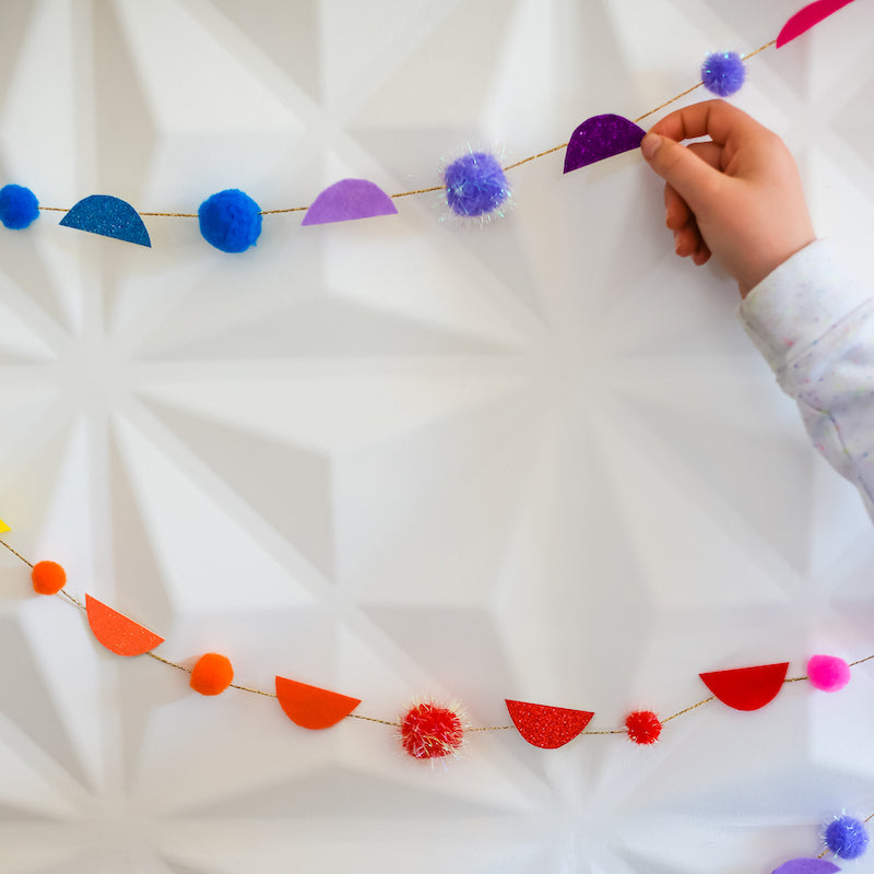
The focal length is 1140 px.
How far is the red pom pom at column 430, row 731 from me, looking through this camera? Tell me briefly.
52.9 cm or so.
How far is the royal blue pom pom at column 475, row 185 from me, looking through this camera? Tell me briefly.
50.8 cm or so.
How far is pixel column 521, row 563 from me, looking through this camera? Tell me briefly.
53.4 cm or so.
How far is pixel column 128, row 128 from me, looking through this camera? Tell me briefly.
52.8 cm or so.
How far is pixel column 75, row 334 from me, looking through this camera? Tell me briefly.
53.6 cm or so.
